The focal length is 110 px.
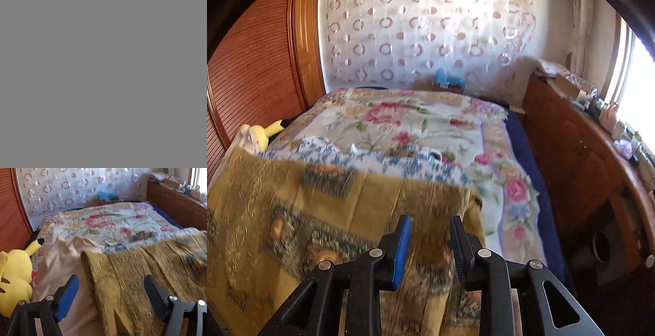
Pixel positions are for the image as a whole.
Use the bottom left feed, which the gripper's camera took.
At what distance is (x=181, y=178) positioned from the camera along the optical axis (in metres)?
1.13

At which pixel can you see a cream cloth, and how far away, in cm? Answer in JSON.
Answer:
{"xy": [65, 265], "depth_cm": 20.8}

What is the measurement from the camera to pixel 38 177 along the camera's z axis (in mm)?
1084

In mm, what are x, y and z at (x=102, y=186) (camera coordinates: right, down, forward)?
(-32, -1079, 1522)

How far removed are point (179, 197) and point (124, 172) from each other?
38.06 inches

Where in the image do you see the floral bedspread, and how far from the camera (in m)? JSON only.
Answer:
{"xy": [107, 221], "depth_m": 0.900}

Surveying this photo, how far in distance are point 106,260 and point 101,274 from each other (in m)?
0.04

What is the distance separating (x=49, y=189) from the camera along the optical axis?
1291 millimetres

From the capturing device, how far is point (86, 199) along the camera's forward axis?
1.61 metres

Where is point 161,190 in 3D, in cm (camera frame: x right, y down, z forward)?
(94.6, -101.9, 137.6)

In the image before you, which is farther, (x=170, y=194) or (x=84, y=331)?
(x=170, y=194)

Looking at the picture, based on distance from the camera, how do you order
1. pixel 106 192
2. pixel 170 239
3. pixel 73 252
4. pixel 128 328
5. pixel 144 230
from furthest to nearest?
pixel 106 192
pixel 144 230
pixel 170 239
pixel 73 252
pixel 128 328

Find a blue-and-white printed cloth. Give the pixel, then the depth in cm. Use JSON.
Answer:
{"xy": [122, 246], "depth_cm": 27.3}

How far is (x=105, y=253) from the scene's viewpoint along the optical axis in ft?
0.77

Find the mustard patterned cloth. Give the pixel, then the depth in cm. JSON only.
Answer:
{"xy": [166, 268], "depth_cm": 22.0}

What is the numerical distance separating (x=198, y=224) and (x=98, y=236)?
4.163 ft

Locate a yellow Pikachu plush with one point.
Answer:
[13,280]

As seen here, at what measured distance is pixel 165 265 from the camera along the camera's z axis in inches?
8.91

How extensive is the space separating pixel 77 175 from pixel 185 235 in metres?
1.63

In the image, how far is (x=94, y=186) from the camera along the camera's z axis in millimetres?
1491

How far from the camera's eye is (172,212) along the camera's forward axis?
1.34 meters

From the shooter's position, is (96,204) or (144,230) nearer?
(144,230)
